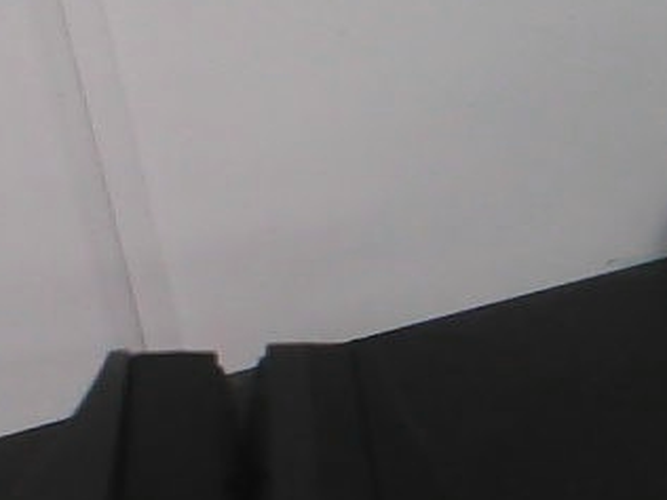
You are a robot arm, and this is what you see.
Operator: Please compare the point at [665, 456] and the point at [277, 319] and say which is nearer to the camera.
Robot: The point at [665, 456]
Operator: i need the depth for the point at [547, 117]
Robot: Approx. 80.2 cm
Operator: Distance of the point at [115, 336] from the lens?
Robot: Approx. 77.6 cm
